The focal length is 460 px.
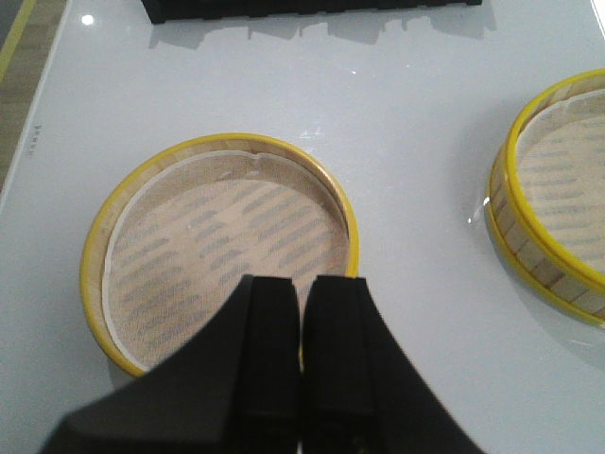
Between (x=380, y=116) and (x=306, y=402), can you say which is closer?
(x=306, y=402)

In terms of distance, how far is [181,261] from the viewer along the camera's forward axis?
411mm

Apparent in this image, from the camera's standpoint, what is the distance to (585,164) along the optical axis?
40.1cm

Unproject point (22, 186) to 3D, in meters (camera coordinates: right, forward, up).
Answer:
(-0.292, 0.485, 0.020)

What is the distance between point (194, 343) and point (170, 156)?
0.357 metres

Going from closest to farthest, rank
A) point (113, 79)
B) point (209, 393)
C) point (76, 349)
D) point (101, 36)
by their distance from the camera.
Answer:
point (209, 393) < point (76, 349) < point (113, 79) < point (101, 36)

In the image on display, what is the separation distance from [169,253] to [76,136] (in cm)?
19.9

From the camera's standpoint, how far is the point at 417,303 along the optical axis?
0.393 m

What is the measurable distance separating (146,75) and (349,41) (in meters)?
0.238

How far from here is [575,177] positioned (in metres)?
0.396

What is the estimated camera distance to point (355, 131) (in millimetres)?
481

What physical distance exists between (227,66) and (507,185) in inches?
13.15

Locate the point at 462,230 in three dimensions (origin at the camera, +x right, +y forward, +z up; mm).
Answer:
(143, 418, -22)

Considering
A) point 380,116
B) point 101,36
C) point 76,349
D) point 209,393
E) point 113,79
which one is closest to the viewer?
point 209,393

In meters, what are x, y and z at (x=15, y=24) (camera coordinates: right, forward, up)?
(-1.085, 1.759, 0.686)

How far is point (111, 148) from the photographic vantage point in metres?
0.499

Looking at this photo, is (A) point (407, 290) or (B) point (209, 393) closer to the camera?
(B) point (209, 393)

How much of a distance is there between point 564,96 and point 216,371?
17.14 inches

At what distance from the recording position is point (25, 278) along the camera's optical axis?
43.8 centimetres

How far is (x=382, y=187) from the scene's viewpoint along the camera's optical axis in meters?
0.448

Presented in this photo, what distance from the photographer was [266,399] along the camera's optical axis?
0.245ft

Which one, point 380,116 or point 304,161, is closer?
point 304,161
